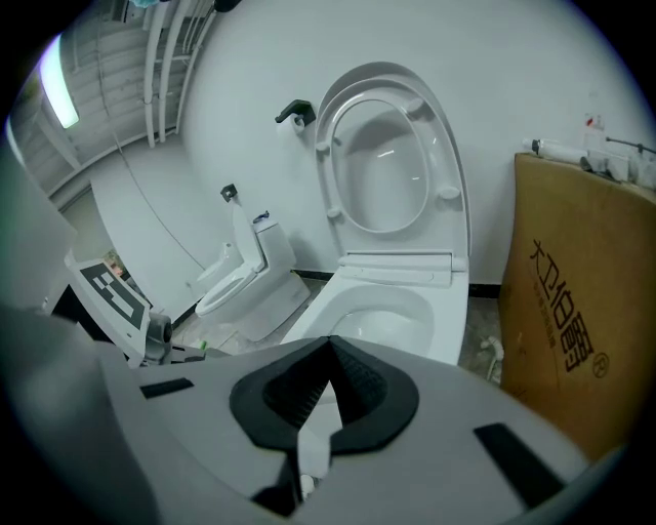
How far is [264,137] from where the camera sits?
0.802 meters

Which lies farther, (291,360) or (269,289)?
(269,289)

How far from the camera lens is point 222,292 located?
91.8 cm

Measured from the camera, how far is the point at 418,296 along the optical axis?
321 mm

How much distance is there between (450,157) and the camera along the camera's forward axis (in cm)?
22.2

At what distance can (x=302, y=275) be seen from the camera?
146.4 cm

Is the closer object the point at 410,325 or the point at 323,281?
the point at 410,325

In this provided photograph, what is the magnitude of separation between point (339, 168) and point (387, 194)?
159mm

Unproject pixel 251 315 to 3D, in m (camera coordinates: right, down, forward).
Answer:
(-0.508, 0.352, 0.913)

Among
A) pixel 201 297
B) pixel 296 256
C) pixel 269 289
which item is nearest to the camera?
pixel 269 289

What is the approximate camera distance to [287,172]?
88.1cm

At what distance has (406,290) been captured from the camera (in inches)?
13.82

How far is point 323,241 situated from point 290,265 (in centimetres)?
27.8

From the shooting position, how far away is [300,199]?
94.9 cm

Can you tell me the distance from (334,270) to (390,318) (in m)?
0.750

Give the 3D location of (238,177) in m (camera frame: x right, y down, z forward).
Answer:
(-0.844, -0.768, 1.206)

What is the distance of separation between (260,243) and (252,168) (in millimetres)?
661

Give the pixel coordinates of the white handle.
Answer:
(313, 436)
